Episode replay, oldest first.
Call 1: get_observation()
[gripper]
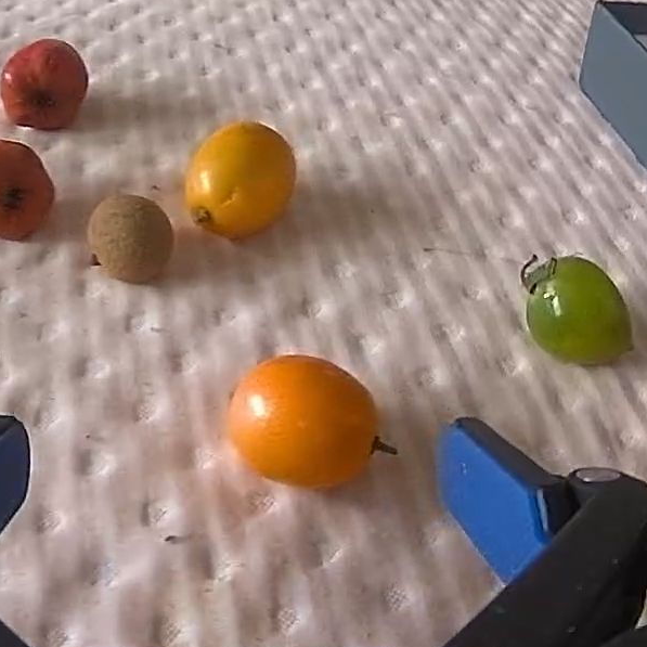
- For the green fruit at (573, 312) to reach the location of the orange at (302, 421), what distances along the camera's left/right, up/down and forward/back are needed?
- Left: 0.076 m, down: 0.020 m, back: 0.032 m
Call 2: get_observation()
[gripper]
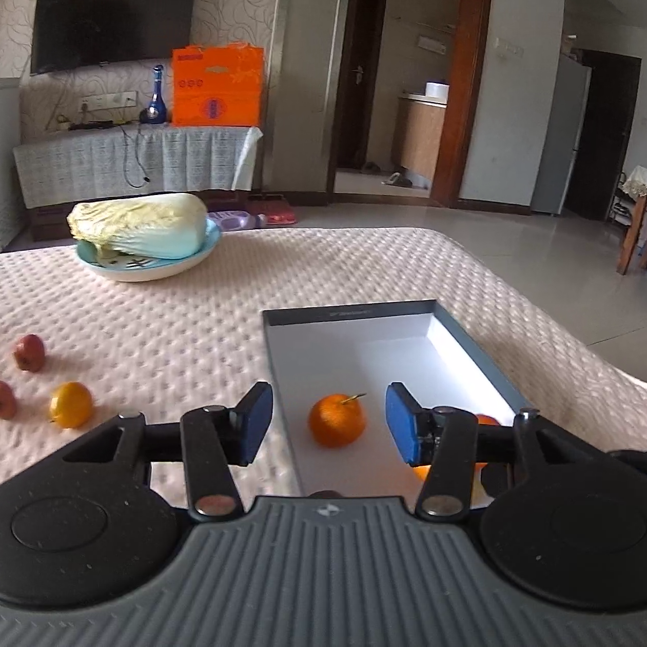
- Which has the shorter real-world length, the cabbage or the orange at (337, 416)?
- The orange
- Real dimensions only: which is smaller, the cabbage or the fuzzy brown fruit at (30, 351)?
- The fuzzy brown fruit
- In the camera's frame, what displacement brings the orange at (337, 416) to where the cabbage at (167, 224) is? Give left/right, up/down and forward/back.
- Left: 0.202 m, up: 0.168 m, forward: 0.186 m
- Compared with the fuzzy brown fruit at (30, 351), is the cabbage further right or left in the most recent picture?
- Right
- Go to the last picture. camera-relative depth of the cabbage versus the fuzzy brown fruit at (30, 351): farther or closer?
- Farther
